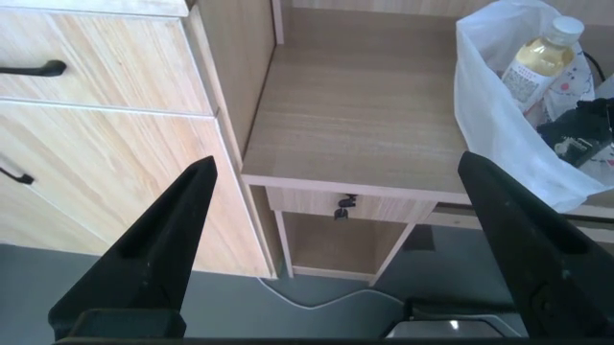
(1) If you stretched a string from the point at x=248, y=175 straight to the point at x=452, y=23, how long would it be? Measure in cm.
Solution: 56.1 cm
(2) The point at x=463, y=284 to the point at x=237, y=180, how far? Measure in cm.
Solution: 90.8 cm
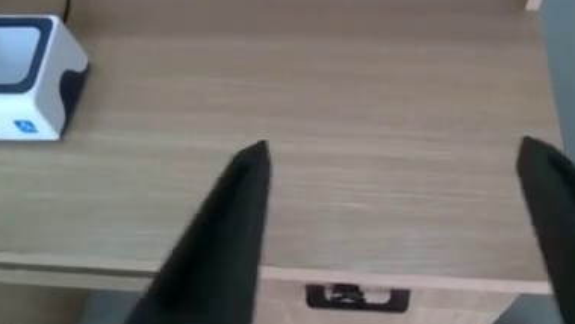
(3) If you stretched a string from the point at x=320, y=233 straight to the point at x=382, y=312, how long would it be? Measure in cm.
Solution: 17.8 cm
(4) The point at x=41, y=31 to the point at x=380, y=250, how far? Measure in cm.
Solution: 39.1 cm
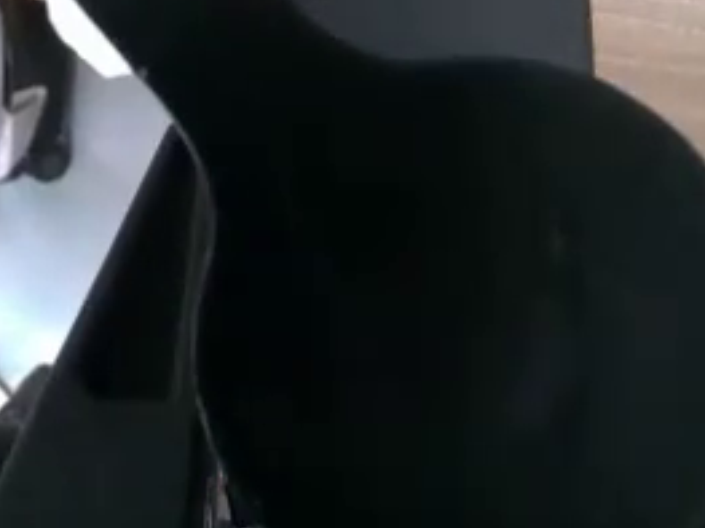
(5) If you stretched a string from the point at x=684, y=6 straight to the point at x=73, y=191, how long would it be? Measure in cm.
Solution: 229.0 cm
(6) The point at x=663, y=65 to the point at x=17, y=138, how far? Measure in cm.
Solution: 211.9 cm
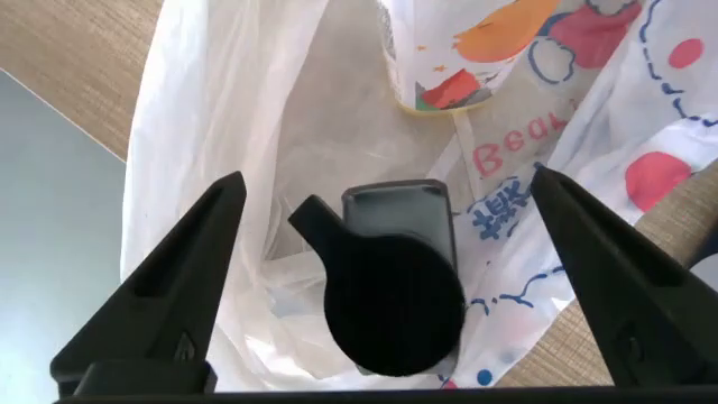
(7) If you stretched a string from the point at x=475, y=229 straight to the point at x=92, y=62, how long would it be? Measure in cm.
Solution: 26.4 cm
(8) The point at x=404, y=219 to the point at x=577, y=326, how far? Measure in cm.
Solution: 13.4 cm
